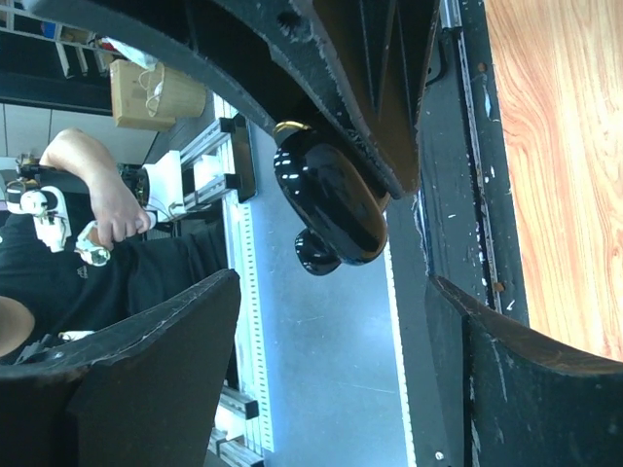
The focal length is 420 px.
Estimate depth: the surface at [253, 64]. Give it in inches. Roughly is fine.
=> 5 in
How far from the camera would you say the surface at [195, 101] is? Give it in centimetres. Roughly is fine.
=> 329 cm
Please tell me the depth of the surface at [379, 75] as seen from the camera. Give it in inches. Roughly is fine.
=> 5 in
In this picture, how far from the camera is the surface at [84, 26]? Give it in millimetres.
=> 117 mm
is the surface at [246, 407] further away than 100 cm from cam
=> no
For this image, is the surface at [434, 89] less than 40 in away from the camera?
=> yes
